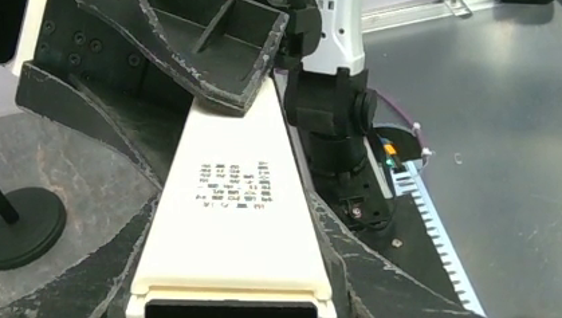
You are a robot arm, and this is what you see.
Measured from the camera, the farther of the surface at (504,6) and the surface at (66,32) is the surface at (504,6).
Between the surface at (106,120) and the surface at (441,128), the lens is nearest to the surface at (106,120).
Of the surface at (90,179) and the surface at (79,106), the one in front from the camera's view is the surface at (79,106).
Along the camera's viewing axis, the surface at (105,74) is 9.3in out.
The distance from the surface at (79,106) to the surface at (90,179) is 20.9in.
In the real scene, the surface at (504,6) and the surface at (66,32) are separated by 31.4in, point to point.
